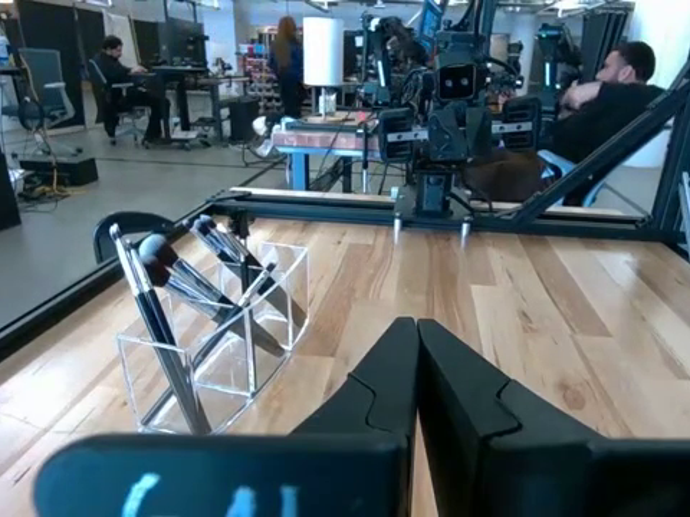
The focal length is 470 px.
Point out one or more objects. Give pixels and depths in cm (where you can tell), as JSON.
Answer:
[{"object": "holder", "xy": [227, 345]}, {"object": "brushes", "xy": [197, 287], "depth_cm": 36.4}]

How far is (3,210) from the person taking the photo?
311.6cm

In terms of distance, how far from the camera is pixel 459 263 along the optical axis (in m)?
0.61

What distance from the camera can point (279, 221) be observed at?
2.503ft

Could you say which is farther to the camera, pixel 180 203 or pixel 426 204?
pixel 180 203

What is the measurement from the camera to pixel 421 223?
0.73 metres

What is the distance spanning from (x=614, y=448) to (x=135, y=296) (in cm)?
32.6

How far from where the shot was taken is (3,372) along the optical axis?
39.5 cm

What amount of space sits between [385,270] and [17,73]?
4.19m

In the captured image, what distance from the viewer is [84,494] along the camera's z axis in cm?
3.7

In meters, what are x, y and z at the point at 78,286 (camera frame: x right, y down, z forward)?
(-0.278, 0.029, 0.507)

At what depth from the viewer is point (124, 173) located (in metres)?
4.42

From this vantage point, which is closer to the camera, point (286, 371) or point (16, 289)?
point (286, 371)

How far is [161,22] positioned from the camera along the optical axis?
450.8cm

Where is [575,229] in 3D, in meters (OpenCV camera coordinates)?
(0.364, -0.047, 0.708)

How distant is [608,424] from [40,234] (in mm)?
3424

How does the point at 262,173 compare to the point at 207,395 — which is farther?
the point at 262,173

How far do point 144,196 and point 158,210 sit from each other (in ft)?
1.41
